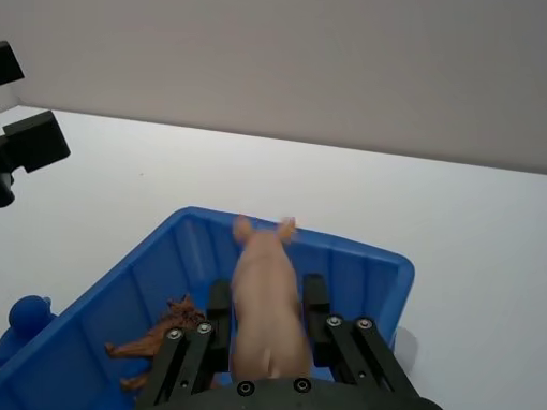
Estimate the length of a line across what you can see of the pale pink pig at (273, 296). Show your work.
Real size ≈ 2.4 cm
Opposite edges: (233, 297), (297, 296)
Size in the image = √((297 - 233)² + (297 - 296)²) = 64 px
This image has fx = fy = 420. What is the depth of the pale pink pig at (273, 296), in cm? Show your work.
Depth = focal length × real size / size in the image = 420 × 2.4 / 64 = 15.8 cm
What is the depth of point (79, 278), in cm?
37.4
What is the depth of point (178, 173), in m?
0.520
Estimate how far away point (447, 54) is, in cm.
43.1
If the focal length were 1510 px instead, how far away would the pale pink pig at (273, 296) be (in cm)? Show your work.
Depth = focal length × real size / size in the image = 1510 × 2.4 / 64 = 56.6 cm
